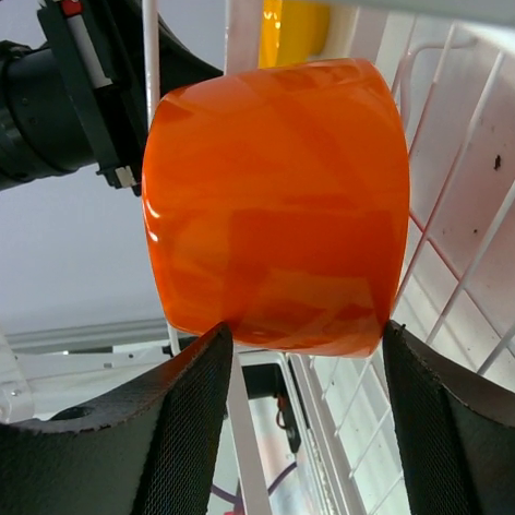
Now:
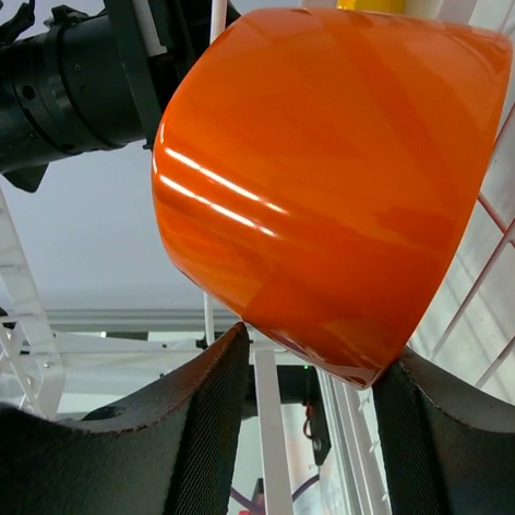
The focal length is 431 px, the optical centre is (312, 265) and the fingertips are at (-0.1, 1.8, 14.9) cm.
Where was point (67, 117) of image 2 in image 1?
[17, 147]
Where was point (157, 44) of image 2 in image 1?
[102, 76]
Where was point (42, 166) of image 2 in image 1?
out of view
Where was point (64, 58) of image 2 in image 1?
[11, 92]
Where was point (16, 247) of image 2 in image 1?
out of view
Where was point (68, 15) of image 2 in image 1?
[10, 50]
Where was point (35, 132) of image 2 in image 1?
out of view
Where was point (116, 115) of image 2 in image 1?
[66, 142]
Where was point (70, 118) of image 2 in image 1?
[21, 148]
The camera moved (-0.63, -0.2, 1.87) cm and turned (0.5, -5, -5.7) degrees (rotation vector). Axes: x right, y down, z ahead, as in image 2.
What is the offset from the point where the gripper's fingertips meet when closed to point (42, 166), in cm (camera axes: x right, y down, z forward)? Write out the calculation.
Match in image 1: out of view, so can't triangulate
Depth by eye ≈ 24.1 cm
Right of the camera ≈ -15.3 cm
Down from the camera ≈ -5.6 cm
Offset = (right, down, depth) − fingertips = (-15.3, -5.6, 24.1) − (-0.1, 1.8, 14.9) = (-15.2, -7.4, 9.2) cm
Between the fingers? no
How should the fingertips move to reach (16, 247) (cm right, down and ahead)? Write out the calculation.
Match in image 1: out of view, so can't triangulate
Depth by eye ≈ 21.2 cm
Right of the camera = (x − centre x) × depth ÷ focal length = (16 − 312) × 21.2 ÷ 431 = -14.6 cm
Down from the camera = (y − centre y) × depth ÷ focal length = (247 − 265) × 21.2 ÷ 431 = -0.9 cm
Offset = (right, down, depth) − fingertips = (-14.6, -0.9, 21.2) − (-0.1, 1.8, 14.9) = (-14.5, -2.7, 6.3) cm
Between the fingers? no
